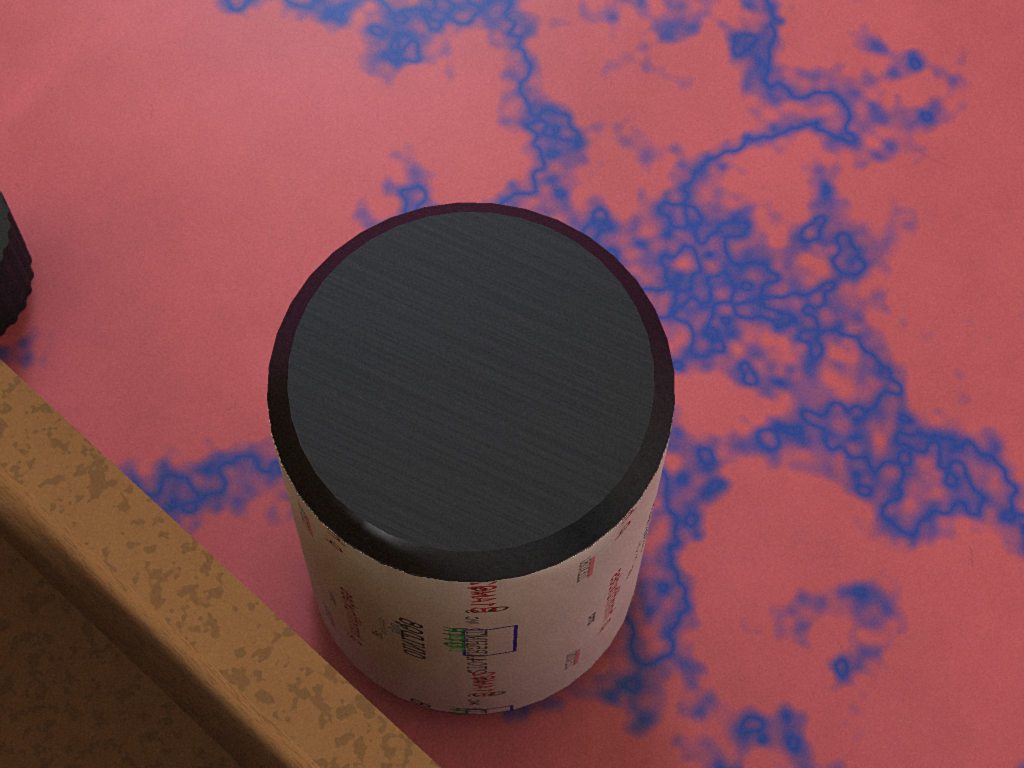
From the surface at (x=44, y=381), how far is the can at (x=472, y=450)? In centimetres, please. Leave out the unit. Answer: 16.0
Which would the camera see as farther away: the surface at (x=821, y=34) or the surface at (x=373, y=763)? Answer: surface at (x=821, y=34)
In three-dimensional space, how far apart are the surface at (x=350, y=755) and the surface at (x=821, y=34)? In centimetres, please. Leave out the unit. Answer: 26.4
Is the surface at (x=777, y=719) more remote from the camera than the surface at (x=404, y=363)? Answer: yes
